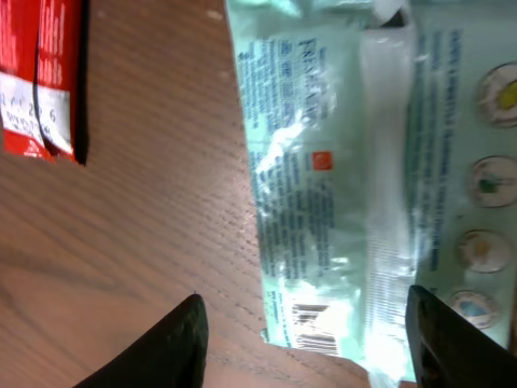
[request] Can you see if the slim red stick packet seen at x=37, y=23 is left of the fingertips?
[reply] Yep
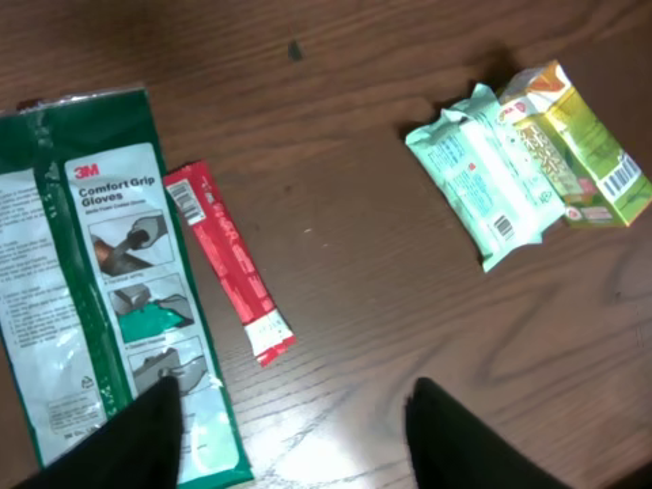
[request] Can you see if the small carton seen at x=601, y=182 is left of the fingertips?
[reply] Nope
